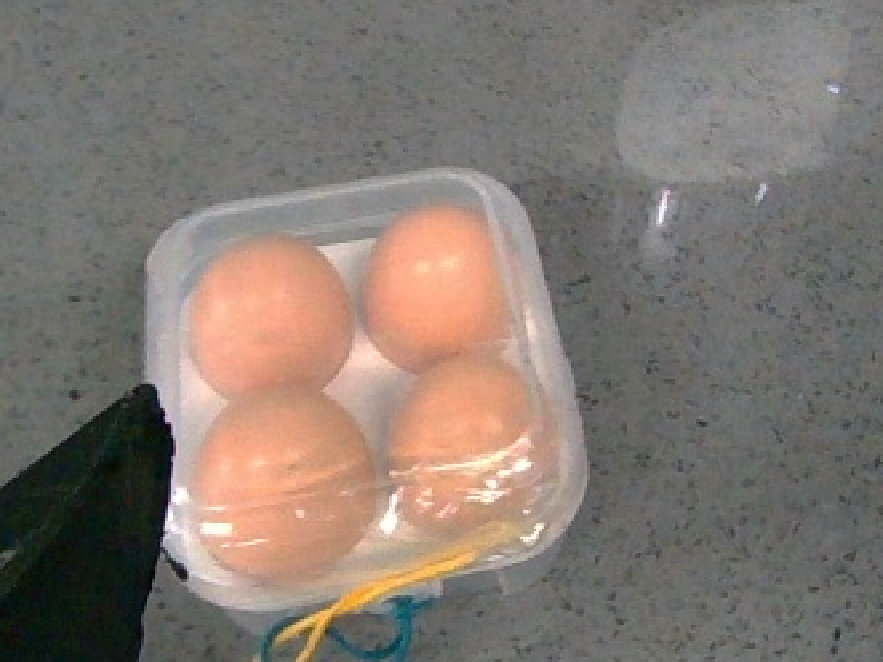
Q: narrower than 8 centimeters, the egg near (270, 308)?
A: yes
